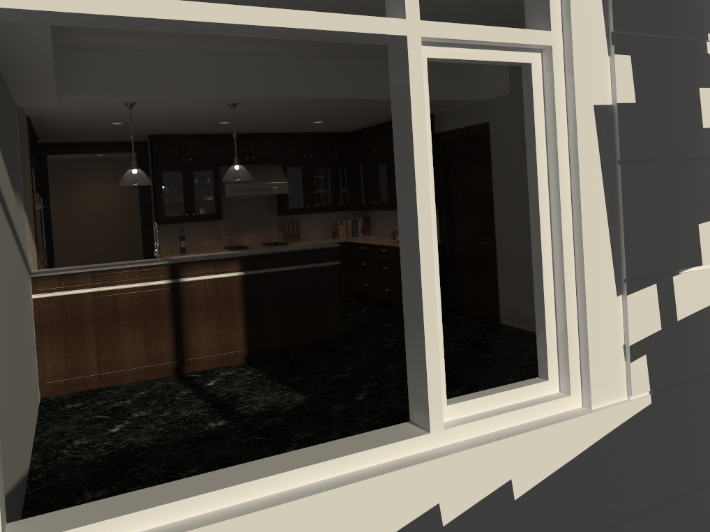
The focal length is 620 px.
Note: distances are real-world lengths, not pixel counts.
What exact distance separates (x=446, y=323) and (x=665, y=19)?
494 cm

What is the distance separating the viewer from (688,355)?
3.02 metres

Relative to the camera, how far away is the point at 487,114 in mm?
6968

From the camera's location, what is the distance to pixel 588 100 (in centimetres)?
265

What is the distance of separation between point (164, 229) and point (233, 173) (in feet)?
10.5

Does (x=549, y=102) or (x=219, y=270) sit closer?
(x=549, y=102)

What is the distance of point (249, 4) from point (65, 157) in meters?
8.32

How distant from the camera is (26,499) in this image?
3.59 meters

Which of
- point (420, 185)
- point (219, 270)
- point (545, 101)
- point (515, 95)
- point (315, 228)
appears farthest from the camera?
point (315, 228)

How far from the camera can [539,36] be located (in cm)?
257

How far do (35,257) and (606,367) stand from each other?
5.45 metres

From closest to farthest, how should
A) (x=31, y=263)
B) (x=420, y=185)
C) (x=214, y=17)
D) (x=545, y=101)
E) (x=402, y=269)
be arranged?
1. (x=214, y=17)
2. (x=420, y=185)
3. (x=402, y=269)
4. (x=545, y=101)
5. (x=31, y=263)

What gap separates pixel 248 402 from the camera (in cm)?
500

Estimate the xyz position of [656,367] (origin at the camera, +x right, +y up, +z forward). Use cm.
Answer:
(140, -47, 292)

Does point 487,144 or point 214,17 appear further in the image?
point 487,144

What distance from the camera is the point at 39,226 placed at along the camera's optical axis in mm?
7148

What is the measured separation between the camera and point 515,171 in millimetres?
6653

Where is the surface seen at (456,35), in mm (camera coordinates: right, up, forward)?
(405, 920, 2383)

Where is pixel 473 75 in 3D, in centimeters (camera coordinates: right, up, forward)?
(136, 218, 688)

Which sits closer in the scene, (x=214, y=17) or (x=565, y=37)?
(x=214, y=17)

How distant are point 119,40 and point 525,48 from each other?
3710 millimetres

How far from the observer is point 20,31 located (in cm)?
292

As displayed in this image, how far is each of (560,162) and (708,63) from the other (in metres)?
1.07
